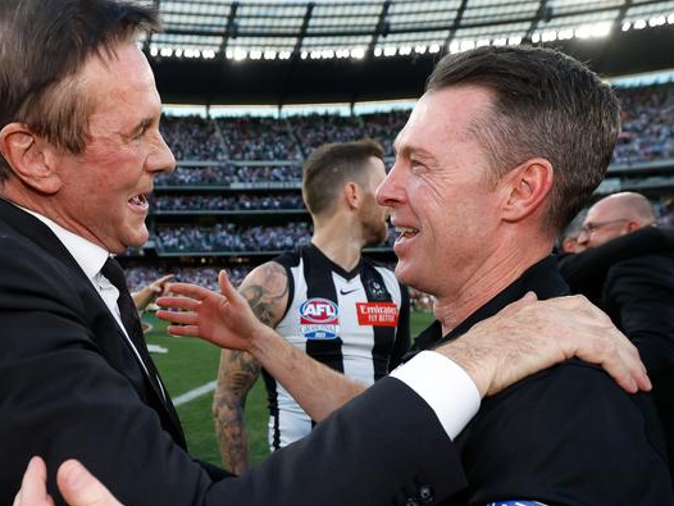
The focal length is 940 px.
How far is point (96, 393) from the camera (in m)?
1.085
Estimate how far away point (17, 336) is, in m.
1.095
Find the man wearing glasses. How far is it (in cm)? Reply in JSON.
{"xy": [631, 285], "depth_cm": 234.4}
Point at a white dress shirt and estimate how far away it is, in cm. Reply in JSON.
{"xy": [415, 373], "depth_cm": 116.8}
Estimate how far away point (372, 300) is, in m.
2.932
